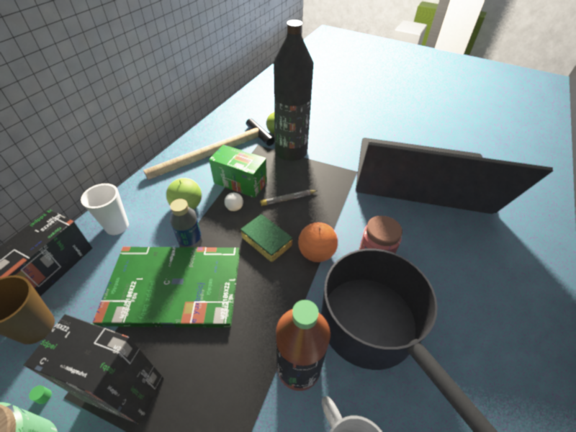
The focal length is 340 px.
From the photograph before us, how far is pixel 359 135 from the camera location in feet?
3.131

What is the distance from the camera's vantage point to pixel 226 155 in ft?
2.527

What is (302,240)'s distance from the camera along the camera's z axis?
2.095ft

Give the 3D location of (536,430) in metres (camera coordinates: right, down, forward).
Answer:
(0.355, 0.306, 0.486)

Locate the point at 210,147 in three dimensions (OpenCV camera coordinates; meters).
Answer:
(-0.198, -0.176, 0.869)

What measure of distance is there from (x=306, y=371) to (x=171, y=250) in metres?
0.360

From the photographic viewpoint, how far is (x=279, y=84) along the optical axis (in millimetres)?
733

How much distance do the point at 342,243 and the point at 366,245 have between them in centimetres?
8.8

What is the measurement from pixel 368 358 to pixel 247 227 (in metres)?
0.333

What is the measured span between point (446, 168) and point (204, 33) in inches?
31.84

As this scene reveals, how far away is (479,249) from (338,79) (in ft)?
2.458

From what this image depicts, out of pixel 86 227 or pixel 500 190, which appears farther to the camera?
pixel 86 227

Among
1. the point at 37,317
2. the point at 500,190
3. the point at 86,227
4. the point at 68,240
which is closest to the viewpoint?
the point at 37,317

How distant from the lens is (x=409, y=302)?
60.0 centimetres

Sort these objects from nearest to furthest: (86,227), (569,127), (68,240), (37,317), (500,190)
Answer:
1. (37,317)
2. (68,240)
3. (500,190)
4. (86,227)
5. (569,127)

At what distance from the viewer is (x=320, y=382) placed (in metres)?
0.524

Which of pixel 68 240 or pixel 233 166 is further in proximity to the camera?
pixel 233 166

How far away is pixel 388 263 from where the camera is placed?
1.938 feet

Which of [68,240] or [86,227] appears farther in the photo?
[86,227]

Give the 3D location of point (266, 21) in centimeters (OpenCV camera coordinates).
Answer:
(-8.0, -73.6, 128.6)

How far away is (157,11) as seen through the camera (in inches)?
33.24

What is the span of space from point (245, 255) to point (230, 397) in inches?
10.10

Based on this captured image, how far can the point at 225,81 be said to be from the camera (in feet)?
3.919
